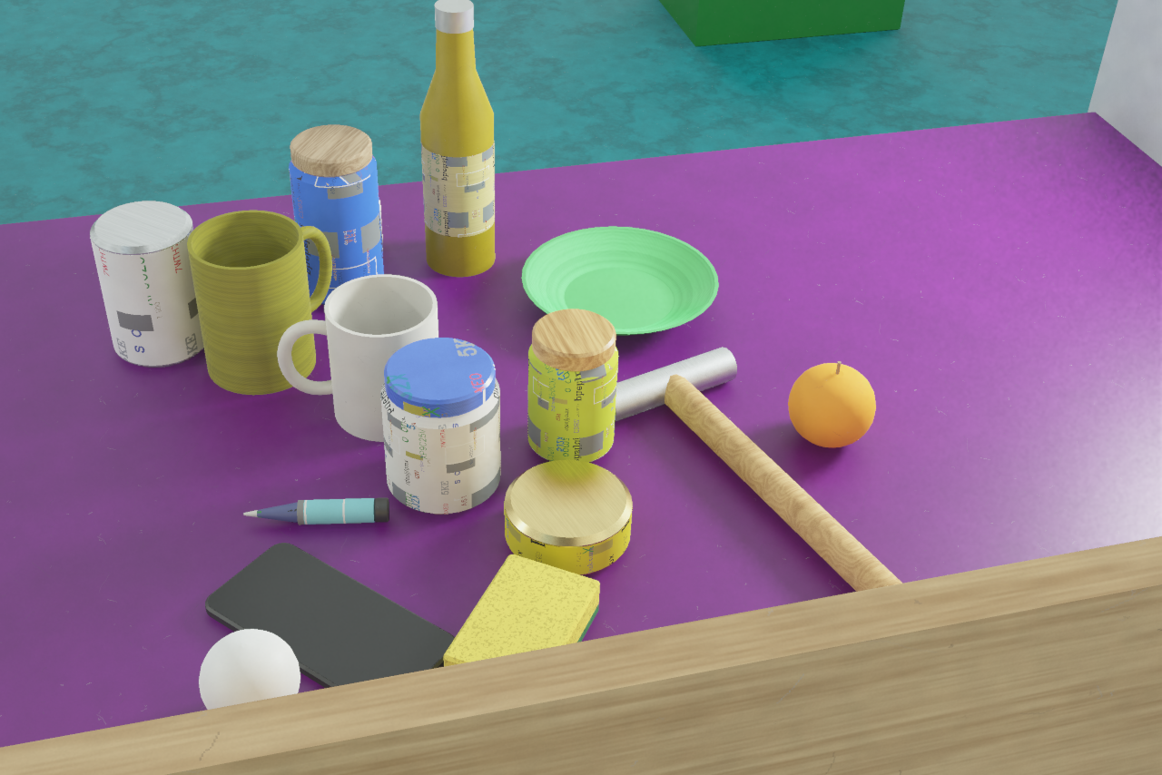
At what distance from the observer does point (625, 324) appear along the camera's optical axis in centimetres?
114.1

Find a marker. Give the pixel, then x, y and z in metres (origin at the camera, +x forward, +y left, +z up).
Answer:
(329, 511), at (0.939, 0.169, -0.083)

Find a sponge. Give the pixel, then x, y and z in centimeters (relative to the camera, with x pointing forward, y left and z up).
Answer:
[526,613], at (85.3, 3.4, -13.8)

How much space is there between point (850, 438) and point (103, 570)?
1.707 feet

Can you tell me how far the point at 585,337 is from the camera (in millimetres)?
959

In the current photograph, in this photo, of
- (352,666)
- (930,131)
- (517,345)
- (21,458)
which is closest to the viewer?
(352,666)

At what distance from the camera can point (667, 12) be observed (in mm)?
4061

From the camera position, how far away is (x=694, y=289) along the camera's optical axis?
116.9cm

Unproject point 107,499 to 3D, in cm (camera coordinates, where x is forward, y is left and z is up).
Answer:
(96.2, 32.6, -7.7)

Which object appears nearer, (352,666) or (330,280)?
(352,666)

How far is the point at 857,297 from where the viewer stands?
1.191 m

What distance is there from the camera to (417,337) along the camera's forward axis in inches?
38.47

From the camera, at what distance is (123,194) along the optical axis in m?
3.139

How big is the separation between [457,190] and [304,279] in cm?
17.0

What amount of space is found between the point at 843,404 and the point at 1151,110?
2.071 ft

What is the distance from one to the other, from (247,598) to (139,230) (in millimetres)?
314

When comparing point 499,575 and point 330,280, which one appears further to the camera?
point 330,280

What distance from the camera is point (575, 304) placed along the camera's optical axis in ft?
3.813

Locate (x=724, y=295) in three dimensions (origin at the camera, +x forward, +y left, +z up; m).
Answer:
(1.187, -0.122, 0.078)
